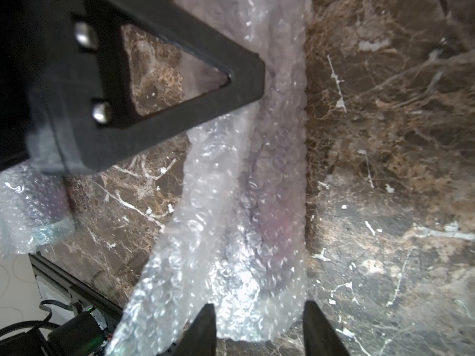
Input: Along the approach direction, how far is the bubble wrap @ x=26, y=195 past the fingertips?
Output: 20.1 cm
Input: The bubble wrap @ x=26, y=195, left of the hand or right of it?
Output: Left
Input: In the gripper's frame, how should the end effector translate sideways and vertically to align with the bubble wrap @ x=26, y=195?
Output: Left 32.8 cm / down 5.1 cm
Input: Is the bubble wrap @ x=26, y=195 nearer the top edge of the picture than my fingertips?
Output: Yes
